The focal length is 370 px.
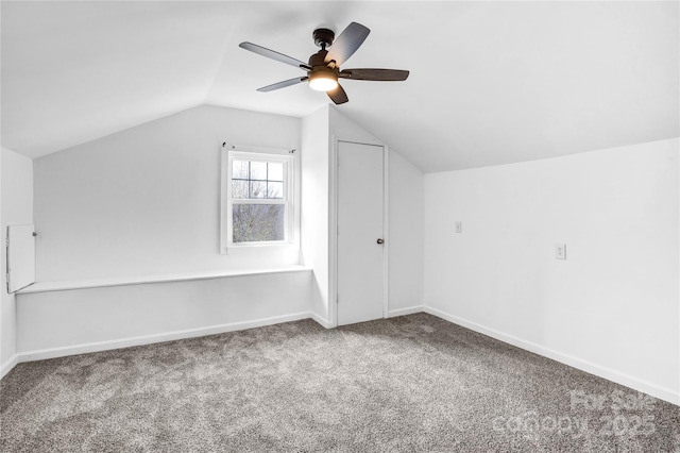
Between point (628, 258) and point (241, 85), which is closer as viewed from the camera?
point (628, 258)

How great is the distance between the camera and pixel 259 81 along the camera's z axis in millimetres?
3232

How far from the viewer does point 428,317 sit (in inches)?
171

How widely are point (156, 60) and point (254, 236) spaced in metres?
2.36

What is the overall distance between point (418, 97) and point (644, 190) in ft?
5.84

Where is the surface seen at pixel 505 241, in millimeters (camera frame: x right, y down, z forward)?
(1600, 149, 3547)

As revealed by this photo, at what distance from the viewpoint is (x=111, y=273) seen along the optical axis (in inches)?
143

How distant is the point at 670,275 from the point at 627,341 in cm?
56

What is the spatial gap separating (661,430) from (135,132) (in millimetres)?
4730

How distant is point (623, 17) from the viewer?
1802 millimetres

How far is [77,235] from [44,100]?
1732 millimetres

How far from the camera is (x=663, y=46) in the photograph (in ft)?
6.13

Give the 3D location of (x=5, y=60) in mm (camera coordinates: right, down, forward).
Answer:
(-1446, -719, 1585)

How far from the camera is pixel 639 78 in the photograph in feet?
6.88

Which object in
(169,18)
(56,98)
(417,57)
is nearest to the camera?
(169,18)

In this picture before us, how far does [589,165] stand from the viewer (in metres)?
2.84

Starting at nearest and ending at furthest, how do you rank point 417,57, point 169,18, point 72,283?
point 169,18
point 417,57
point 72,283

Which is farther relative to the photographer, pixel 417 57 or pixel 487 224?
pixel 487 224

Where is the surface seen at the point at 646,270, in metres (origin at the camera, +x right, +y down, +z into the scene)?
(2.11, 0.30, 2.52)

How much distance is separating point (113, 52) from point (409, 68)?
6.36 ft

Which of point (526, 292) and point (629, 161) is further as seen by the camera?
point (526, 292)

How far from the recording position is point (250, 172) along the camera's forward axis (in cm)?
433

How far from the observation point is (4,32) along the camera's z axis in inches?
54.6
